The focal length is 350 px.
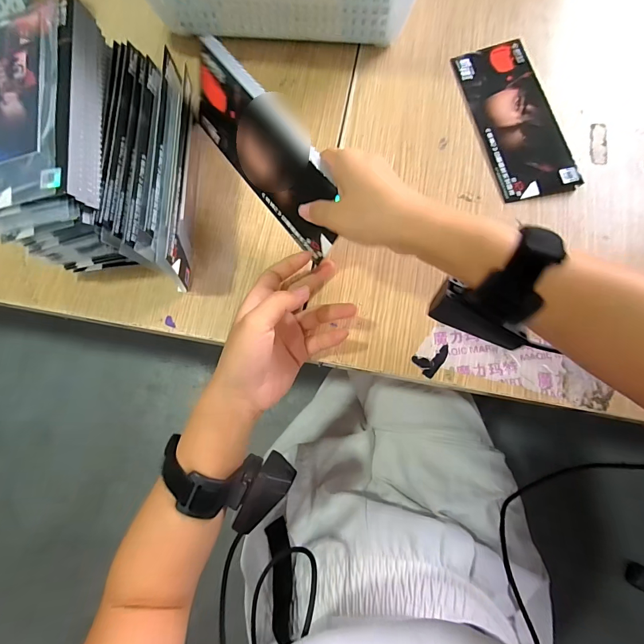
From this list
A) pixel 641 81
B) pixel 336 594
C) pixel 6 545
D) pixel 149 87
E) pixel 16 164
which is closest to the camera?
pixel 16 164

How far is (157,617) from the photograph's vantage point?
0.841ft

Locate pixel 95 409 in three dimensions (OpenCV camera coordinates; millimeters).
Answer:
(-711, 276, 1102)

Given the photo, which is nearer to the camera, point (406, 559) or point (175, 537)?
point (175, 537)

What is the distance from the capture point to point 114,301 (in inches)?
13.54

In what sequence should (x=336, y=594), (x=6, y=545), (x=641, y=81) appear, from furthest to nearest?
(x=6, y=545) → (x=641, y=81) → (x=336, y=594)

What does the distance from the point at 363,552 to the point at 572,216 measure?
40.6 centimetres

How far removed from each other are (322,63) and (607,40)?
12.81 inches

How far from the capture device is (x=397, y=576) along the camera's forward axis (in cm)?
35.3

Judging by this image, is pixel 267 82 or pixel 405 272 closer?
pixel 405 272

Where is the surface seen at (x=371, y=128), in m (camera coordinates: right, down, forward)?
(0.054, -0.212, 0.384)

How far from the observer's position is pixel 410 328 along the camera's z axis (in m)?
0.326

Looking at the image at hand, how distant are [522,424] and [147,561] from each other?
100.2cm

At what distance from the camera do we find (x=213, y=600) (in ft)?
3.085

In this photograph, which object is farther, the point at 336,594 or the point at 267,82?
the point at 267,82

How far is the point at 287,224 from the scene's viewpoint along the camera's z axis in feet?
1.073

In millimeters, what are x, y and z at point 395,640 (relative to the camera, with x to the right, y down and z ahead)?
(48, 207, 229)

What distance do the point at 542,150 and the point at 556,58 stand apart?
0.135 m

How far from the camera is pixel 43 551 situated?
100.7 cm

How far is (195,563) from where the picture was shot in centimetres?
28.5

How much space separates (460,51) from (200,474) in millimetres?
516

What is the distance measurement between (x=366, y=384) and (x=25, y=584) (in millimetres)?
1207

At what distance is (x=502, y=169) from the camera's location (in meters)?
0.361
